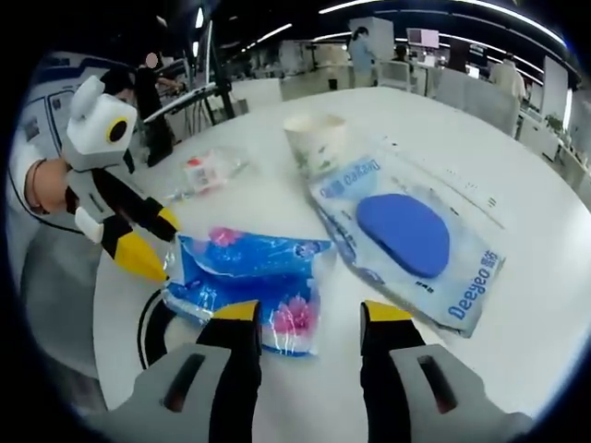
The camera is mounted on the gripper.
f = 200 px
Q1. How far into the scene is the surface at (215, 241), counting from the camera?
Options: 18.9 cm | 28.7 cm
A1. 18.9 cm

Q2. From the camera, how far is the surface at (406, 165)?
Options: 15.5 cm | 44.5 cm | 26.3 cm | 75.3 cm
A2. 26.3 cm

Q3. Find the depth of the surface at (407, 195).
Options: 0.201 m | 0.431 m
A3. 0.201 m

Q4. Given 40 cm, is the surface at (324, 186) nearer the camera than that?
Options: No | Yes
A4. Yes

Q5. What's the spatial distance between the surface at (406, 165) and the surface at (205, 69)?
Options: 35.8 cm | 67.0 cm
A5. 67.0 cm

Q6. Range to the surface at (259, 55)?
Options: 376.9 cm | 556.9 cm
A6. 376.9 cm

